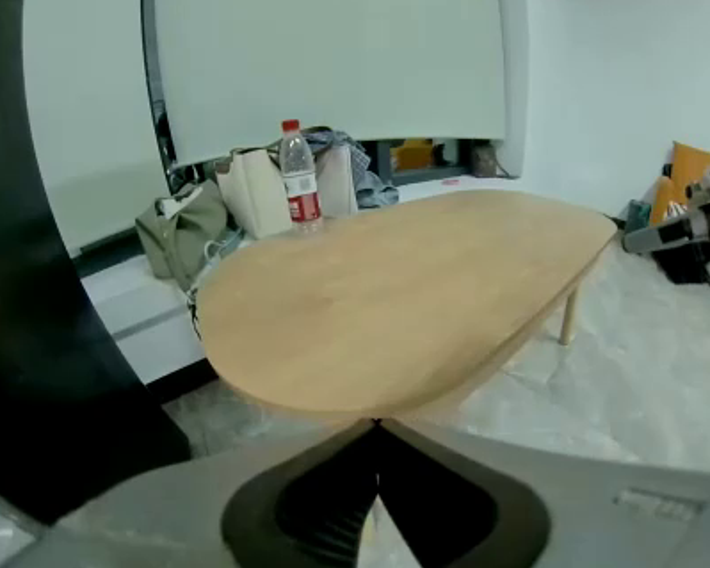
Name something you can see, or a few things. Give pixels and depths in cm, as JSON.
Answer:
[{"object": "bottle", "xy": [301, 175], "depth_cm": 45.1}, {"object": "table", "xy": [397, 292], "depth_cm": 32.2}]

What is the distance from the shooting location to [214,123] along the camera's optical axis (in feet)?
2.342

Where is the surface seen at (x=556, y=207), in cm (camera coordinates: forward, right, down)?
(63.6, 57.2, -21.9)

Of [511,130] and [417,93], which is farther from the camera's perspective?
[511,130]

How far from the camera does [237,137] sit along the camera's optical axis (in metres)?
0.766

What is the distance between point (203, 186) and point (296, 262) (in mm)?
463

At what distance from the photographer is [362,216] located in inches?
24.27

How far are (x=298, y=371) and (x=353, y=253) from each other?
0.245 m

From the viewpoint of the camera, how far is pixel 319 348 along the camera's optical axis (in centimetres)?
25.1

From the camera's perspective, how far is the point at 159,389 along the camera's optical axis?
0.663m

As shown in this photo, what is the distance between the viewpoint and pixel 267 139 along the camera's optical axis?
810 mm

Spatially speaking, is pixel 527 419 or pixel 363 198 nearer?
pixel 527 419

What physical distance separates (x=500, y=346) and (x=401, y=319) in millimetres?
103

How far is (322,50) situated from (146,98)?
1.916 feet

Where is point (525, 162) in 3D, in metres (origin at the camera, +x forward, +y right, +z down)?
(1.322, 0.999, -0.713)

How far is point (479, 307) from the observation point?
28.2cm

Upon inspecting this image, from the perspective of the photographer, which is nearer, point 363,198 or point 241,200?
point 241,200

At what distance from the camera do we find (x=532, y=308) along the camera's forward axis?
268mm
